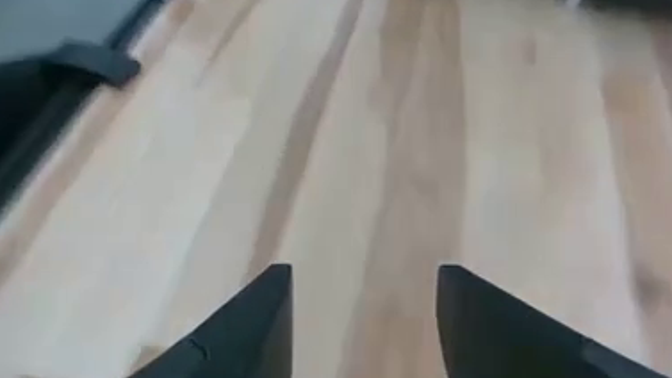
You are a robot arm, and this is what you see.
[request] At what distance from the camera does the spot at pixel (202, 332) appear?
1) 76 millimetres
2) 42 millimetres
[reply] 1
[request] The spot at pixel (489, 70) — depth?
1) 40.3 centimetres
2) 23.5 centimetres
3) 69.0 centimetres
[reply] 1
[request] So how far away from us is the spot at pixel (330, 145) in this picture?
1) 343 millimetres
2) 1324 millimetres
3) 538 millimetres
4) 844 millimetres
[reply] 1
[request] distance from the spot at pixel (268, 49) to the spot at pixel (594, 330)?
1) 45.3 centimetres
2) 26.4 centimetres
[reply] 2
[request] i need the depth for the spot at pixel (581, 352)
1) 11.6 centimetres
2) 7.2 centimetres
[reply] 2
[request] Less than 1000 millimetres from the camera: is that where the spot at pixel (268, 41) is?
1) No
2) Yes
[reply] 2
